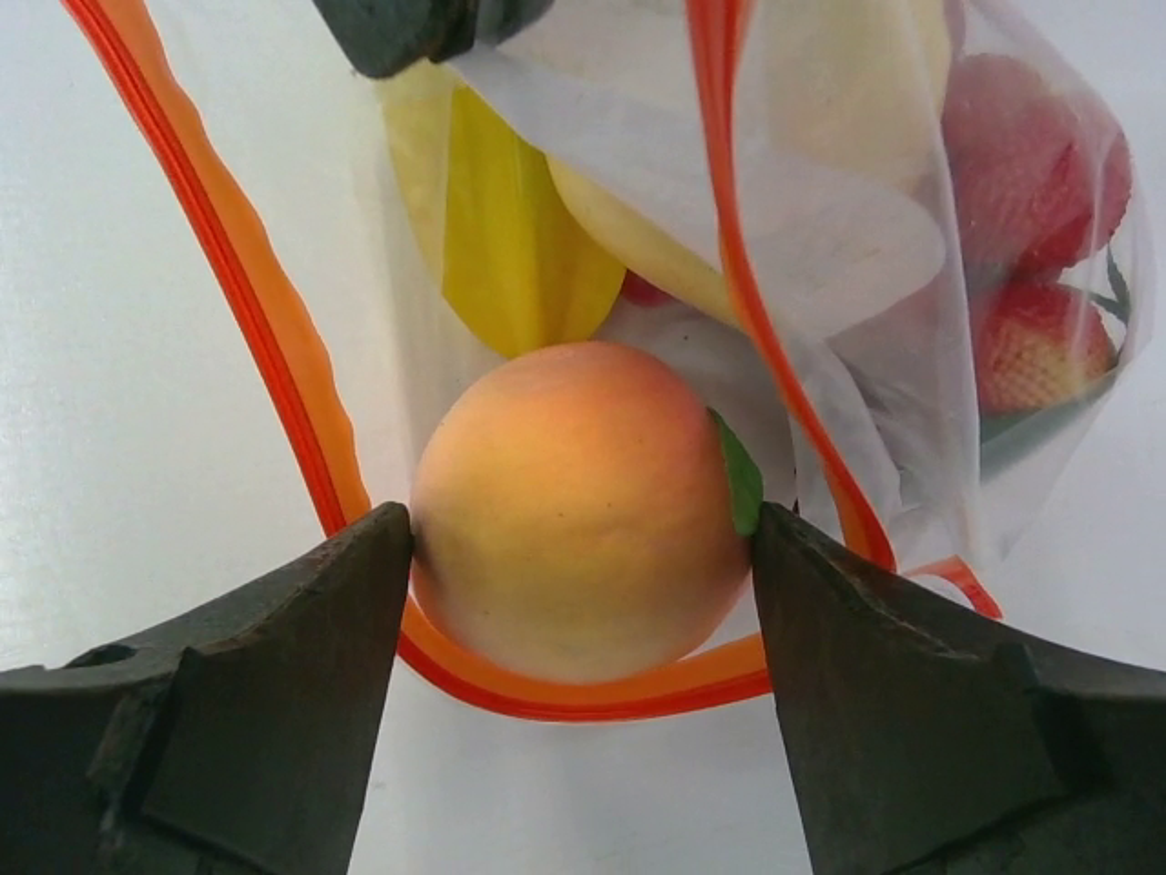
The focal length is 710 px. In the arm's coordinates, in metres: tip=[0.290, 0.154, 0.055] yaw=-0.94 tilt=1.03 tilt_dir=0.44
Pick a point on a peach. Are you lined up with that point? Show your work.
Peach: at (580, 502)
Spot straight below the gripper: (579, 517)
Gap right in the picture ≈ -0.007 m
Gap up in the picture ≈ 0.003 m
Picture right, in the arm's axes = (cos(yaw), sin(yaw)) = (cos(-0.94), sin(-0.94)) = (0.590, -0.808)
Picture up, in the arm's axes = (-sin(yaw), cos(yaw)) = (0.808, 0.590)
Move = gap right × picture right + gap up × picture up = -0.007 × (0.590, -0.808) + 0.003 × (0.808, 0.590) = (-0.002, 0.007) m
New position = tip + move = (0.290, 0.154) + (-0.002, 0.007) = (0.288, 0.161) m
Length of the move = √((-0.002)² + 0.007²) = 0.007 m
Lined up (within 0.02 m)? 0.007 < 0.02, so yes
